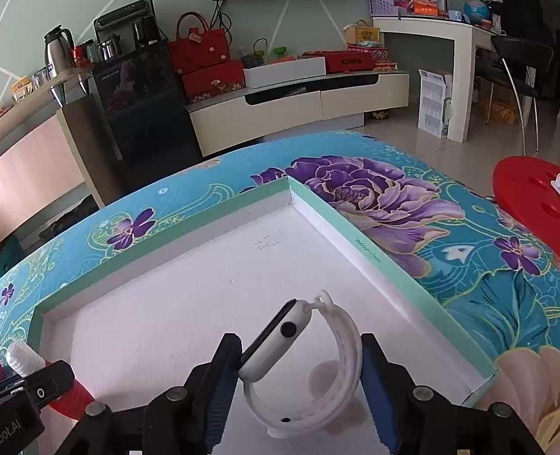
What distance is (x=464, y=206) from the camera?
0.760ft

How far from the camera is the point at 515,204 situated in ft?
0.78

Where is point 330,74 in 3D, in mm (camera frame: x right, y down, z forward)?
(256, -850, 1366)

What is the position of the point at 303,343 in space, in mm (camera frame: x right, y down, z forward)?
(14, 71, 162)

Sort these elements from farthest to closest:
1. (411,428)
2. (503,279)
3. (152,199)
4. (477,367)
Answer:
(152,199) → (503,279) → (477,367) → (411,428)

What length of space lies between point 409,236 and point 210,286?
0.17 m

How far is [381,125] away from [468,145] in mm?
560

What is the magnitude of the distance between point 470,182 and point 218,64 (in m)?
1.32

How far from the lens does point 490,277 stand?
16.4 cm

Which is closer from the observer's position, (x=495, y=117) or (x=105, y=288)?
(x=105, y=288)

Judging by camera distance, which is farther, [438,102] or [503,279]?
[438,102]

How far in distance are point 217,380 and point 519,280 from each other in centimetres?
21.8

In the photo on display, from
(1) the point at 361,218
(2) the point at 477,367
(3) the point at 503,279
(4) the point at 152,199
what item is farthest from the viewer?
(4) the point at 152,199

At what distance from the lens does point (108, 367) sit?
6.57 inches

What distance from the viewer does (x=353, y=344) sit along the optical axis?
10.0cm

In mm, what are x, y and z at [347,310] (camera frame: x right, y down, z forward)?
(44, 54, 174)

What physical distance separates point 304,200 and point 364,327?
128 millimetres

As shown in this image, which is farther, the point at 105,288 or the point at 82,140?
the point at 82,140

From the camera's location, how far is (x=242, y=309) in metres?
0.19

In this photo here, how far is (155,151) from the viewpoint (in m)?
1.14

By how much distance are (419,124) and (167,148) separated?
1.44m

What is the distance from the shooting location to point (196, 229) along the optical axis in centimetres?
24.8

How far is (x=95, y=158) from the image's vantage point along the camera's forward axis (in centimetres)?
93.4
